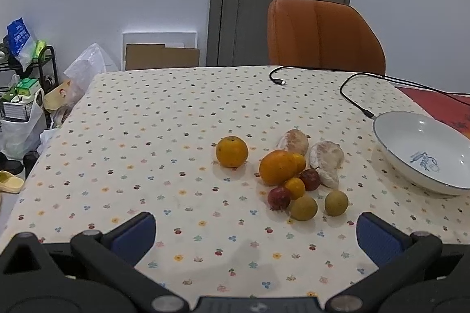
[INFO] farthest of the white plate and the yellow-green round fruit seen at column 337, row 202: The white plate.
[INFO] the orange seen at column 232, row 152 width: 3.9 cm.
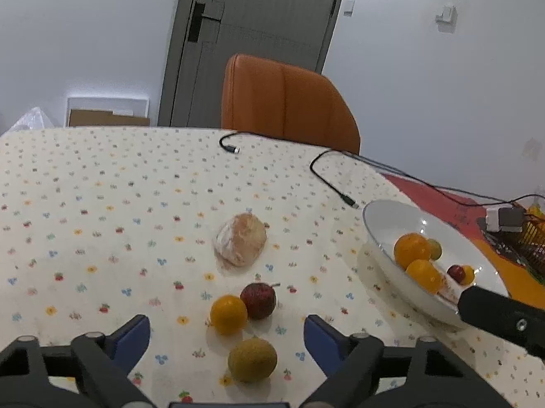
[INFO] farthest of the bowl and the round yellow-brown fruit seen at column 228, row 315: The bowl.
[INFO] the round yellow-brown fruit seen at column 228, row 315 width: 2.3 cm.
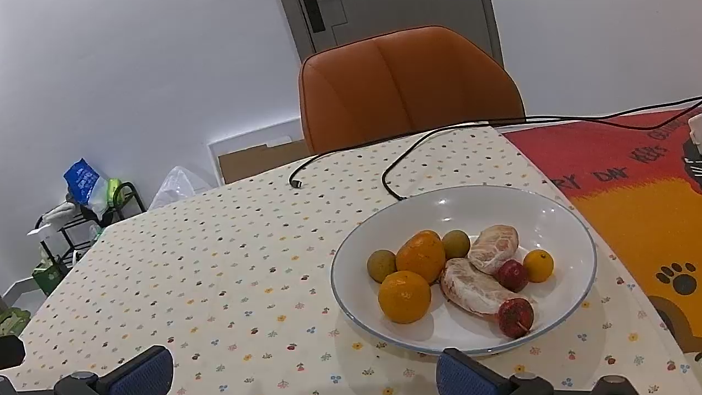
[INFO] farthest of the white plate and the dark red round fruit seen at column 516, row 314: The white plate.
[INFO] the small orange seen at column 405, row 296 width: 3.8 cm.
